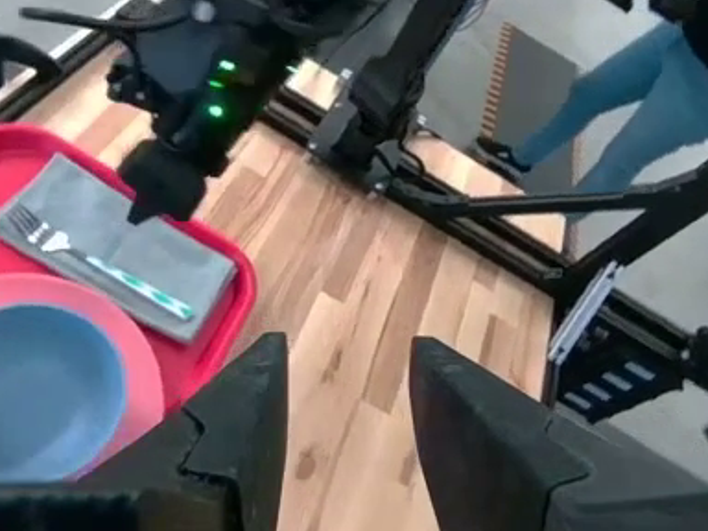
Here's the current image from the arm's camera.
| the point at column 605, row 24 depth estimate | 3.834 m. |
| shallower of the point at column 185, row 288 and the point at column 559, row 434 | The point at column 559, row 434. |
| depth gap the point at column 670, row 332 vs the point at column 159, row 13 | 0.588 m. |
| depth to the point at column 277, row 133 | 0.843 m. |
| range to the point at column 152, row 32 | 0.379 m. |
